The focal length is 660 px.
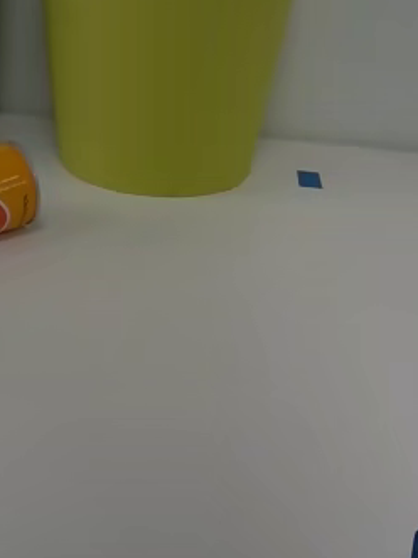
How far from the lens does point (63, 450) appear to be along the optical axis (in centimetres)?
25.3

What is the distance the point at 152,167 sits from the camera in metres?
0.485

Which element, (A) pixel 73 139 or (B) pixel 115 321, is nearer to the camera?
(B) pixel 115 321

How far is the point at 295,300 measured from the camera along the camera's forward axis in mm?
382

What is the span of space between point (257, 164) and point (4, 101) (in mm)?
246

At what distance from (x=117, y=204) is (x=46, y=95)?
20.7 cm

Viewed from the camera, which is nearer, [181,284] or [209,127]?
[181,284]

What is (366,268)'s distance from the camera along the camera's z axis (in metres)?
0.428

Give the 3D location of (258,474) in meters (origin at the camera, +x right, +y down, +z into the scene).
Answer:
(0.020, 0.077, 0.255)

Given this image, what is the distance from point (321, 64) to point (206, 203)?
8.37 inches

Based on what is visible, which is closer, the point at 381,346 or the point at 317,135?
the point at 381,346

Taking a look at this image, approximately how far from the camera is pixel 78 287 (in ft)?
1.207

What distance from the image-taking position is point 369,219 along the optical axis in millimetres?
500

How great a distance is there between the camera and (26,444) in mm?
253

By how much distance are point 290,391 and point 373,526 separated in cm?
8.1

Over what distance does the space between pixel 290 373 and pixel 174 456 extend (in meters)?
0.084

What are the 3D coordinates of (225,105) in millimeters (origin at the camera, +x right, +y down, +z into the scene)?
(10, -118, 477)

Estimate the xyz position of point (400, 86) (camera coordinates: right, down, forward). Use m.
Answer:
(0.173, -0.172, 0.636)

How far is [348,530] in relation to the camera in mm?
235

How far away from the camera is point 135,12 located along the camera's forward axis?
1.410 feet

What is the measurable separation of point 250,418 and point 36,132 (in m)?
0.407

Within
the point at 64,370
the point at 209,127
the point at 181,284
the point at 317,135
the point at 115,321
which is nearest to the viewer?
the point at 64,370

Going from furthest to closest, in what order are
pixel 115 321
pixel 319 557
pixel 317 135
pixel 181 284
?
pixel 317 135, pixel 181 284, pixel 115 321, pixel 319 557
